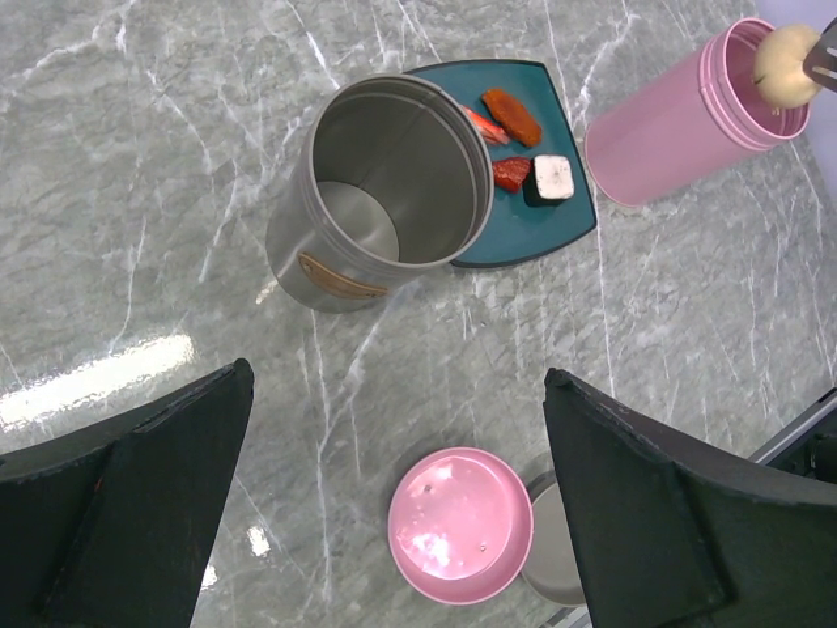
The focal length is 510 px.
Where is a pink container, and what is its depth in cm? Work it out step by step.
Location: (701, 118)
Opposite edges: (668, 70), (713, 171)
Size in the image = √((713 − 668)² + (171 − 70)²) = 111 px
Actual size ≈ 9.5 cm
Depth = focal length × actual size / size in the image = 510 × 9.5 / 111 = 43.6 cm
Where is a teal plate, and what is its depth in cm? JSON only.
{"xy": [521, 232], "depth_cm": 46.1}
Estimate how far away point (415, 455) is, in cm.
40.8
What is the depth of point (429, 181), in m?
0.339
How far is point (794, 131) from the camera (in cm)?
41.6
